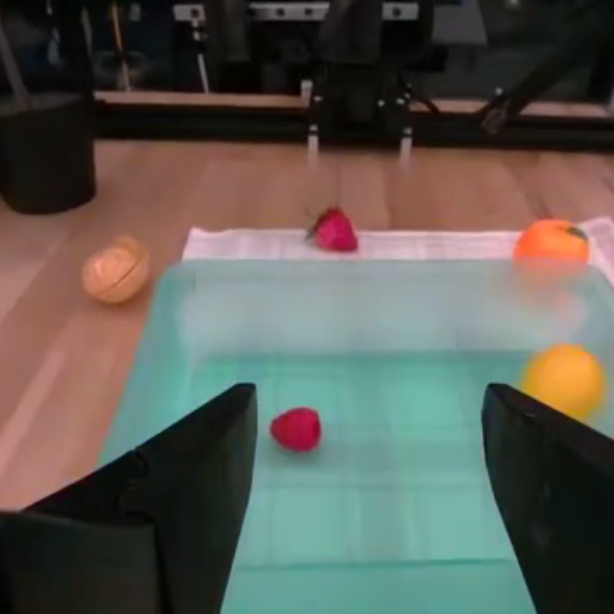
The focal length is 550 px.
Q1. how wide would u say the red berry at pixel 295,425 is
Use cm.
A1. About 2.7 cm.

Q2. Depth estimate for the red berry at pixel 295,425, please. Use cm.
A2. Its depth is about 28.6 cm.

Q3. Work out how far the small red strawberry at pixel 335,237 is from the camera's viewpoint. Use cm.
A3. I'd say 44.5 cm.

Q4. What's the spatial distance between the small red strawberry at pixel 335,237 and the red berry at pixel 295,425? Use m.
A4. Approximately 0.200 m.

